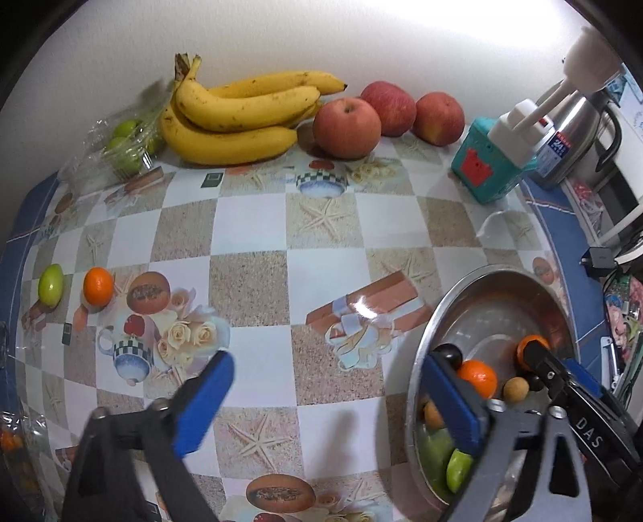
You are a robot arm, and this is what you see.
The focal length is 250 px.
Prompt: Which has the larger depth value, the spot at column 391, row 335 or the spot at column 268, row 439?
Response: The spot at column 391, row 335.

Prompt: Does the spot at column 242, row 382 fall at a range of less than 70 mm from the camera?
Response: no

Prompt: camera to the spot at column 396, row 272 distance pls
Report lengths in millimeters. Roughly is fine.
Response: I'd say 204 mm.

Prompt: Is the separation between the spot at column 237, row 380 and the camera under 400 mm?
Response: yes

Prompt: How far off is the spot at column 132, row 226 from whoever took this picture (millimeters)? Roughly is fine.
Response: The camera is 197 mm from the spot at column 132, row 226.

Prompt: From this vantage point, how far off is the spot at column 421, row 100 (millimeters)? Roughly is fine.
Response: It's 242 mm away.

